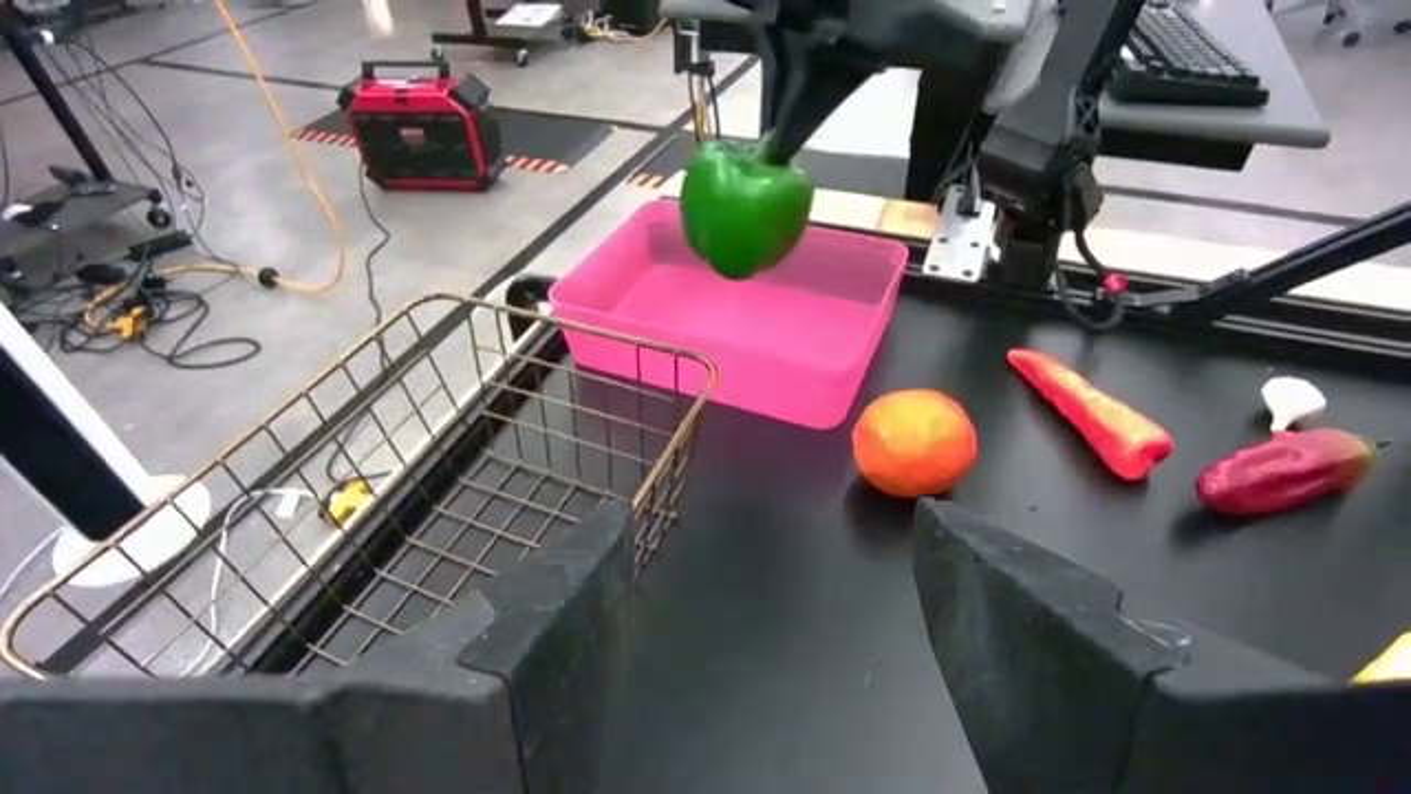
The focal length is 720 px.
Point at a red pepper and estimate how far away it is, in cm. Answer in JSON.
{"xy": [1125, 437], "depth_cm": 48.5}
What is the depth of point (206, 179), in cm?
310.5
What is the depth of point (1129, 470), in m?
0.483
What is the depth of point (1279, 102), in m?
0.827
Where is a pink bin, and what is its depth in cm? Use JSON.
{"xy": [785, 327], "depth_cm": 62.9}
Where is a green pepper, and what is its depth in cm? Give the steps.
Position in the image: (746, 197)
Edges: (686, 174), (795, 245)
Size in pixels = √((795 - 686)² + (245 - 174)²) = 130 px
Physical size ≈ 7.6 cm
Distance from the camera = focal length · physical size / size in pixels = 720 · 7.6 / 130 = 42.1 cm
